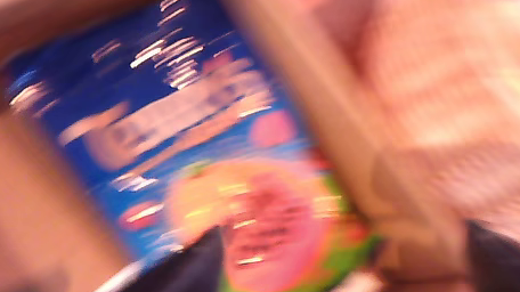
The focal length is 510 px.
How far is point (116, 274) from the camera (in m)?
0.231
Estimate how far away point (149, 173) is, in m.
0.220
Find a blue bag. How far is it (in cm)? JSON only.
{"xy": [206, 155], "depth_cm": 23.4}
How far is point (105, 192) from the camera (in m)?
0.210
